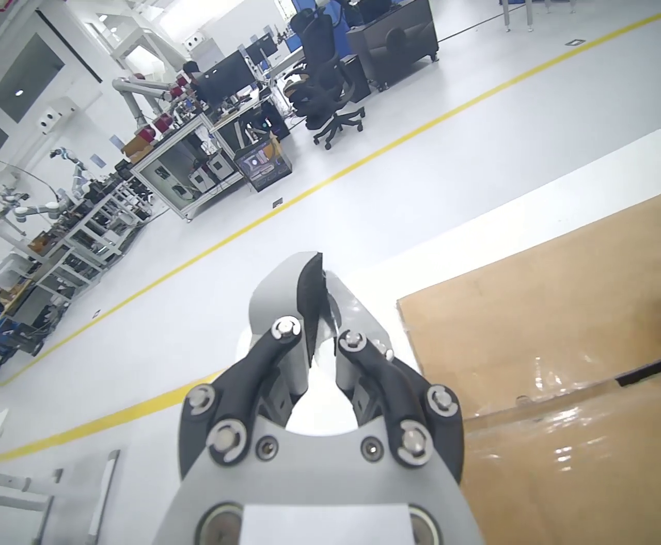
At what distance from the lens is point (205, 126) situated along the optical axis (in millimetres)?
2703

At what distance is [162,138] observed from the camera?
2.892m

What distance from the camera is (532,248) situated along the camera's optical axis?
22.5 cm

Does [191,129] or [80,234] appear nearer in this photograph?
[191,129]

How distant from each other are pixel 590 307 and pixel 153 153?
3.724m

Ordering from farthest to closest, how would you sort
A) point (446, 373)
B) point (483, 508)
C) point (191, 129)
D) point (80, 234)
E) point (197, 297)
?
point (80, 234), point (191, 129), point (197, 297), point (446, 373), point (483, 508)

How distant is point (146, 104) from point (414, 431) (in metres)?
5.381

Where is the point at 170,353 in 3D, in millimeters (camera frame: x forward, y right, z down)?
(1789, -1116, 579)

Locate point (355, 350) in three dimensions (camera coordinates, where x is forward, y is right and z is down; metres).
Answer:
(0.087, 0.012, 0.026)

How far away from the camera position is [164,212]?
4.480 meters

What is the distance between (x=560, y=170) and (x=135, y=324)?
3448 millimetres

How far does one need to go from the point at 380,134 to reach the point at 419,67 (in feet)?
5.600

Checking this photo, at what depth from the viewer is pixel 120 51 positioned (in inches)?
175.80

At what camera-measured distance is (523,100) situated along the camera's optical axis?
5.402 feet

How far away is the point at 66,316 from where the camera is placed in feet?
12.464

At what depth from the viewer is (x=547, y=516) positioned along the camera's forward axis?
0.401ft

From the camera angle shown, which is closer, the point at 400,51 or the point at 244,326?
the point at 244,326

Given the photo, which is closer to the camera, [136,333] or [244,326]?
[244,326]

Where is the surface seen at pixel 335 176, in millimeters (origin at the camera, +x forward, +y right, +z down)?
(2214, 132, -890)

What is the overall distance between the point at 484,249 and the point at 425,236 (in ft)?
3.172

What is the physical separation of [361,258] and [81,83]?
23.929 ft

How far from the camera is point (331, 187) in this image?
7.011ft

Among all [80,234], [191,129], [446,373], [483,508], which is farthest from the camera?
[80,234]
